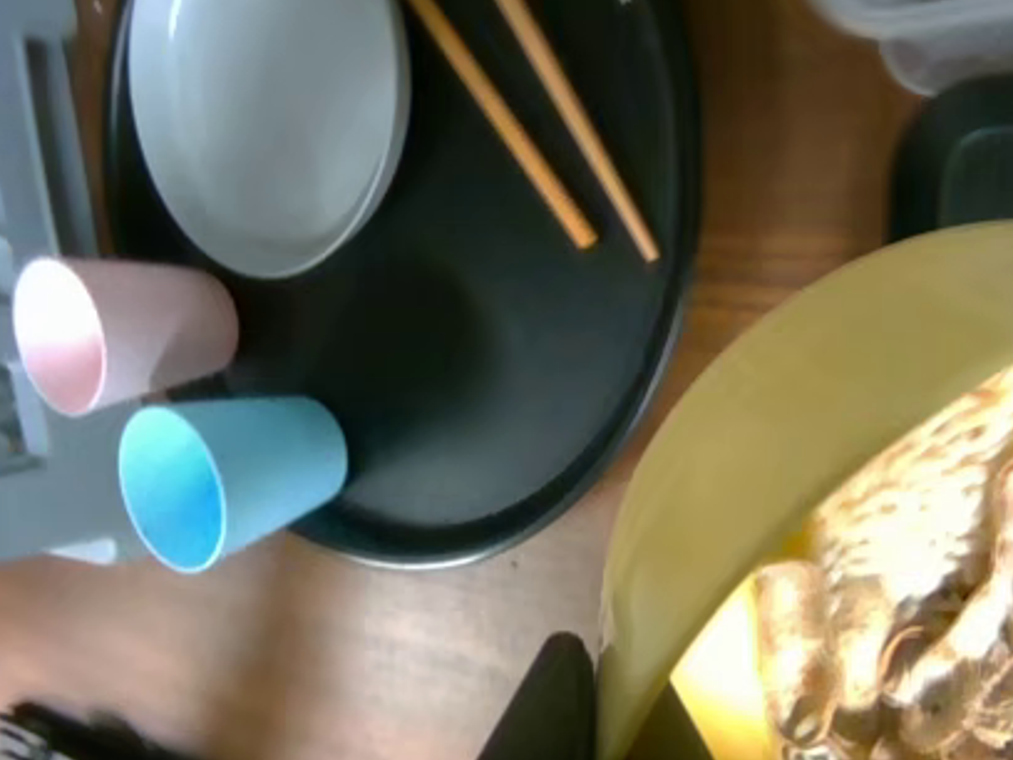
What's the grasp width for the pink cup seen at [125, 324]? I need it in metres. 0.070 metres
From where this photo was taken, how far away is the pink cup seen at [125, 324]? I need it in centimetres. 37.8 centimetres
